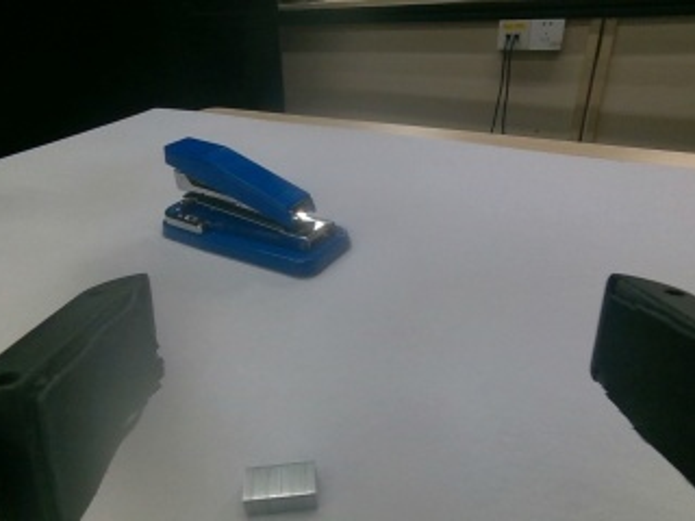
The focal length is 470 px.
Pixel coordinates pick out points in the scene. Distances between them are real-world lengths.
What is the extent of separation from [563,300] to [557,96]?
4.455ft

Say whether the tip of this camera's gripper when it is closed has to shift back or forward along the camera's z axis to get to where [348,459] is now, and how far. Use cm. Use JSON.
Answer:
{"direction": "forward", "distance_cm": 5.6}

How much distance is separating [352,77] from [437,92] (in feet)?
0.99

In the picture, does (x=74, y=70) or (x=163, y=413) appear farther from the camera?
(x=74, y=70)

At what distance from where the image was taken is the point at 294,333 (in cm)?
22.8

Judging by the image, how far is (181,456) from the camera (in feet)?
0.56

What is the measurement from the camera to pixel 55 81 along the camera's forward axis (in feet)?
2.68

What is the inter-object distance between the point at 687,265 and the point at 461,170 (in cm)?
17.9

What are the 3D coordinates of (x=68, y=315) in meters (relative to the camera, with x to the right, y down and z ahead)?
(-0.042, 0.008, 0.070)

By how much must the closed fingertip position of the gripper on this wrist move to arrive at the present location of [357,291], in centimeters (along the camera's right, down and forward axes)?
(0.1, 1.1, 14.2)

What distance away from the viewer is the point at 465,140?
0.53 metres

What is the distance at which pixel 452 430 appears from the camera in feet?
0.58

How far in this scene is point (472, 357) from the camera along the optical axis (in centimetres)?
20.9

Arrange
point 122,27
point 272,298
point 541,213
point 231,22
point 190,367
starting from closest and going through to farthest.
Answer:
point 190,367 < point 272,298 < point 541,213 < point 122,27 < point 231,22

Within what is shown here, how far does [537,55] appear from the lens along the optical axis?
1.36 m

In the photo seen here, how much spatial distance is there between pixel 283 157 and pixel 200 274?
7.85 inches

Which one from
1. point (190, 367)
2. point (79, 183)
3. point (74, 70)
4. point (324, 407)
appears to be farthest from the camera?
point (74, 70)

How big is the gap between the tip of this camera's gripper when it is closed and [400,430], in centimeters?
8.8

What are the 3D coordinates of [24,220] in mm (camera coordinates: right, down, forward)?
(-259, -32, 366)

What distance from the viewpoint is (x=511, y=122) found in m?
1.49

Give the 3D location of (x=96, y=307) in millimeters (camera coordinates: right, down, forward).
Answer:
(-39, 7, 72)

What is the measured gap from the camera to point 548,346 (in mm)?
211

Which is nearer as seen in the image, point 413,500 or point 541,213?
point 413,500

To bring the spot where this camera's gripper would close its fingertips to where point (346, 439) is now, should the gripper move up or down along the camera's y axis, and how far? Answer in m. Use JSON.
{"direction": "down", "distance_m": 0.060}

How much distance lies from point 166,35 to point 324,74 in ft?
2.46

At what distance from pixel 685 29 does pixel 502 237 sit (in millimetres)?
1303
